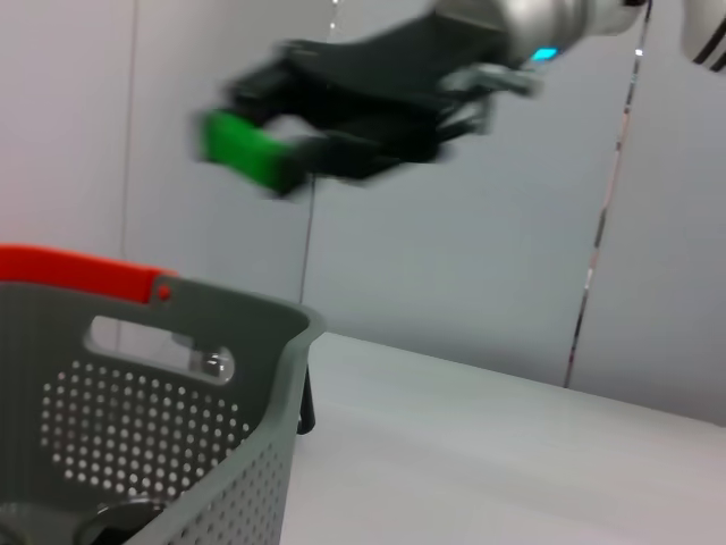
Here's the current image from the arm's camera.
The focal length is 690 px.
How far does the surface at (134, 444) lie from the point of view of this shot? Answer: 46.3cm
Distance of the surface at (87, 161) from camera < 27cm? (yes/no) Answer: no
Can you tell how far the surface at (508, 102) is from the camera? Answer: 88.0cm
Estimate the camera's range to the surface at (649, 181). Answer: 85.3cm
What's the distance from my viewpoint to the surface at (580, 323)? Answer: 90.5cm
How far from the camera would you say the surface at (142, 30) is? Answer: 59.0cm
For this image, determine the depth of the surface at (43, 443). Answer: 47.9cm
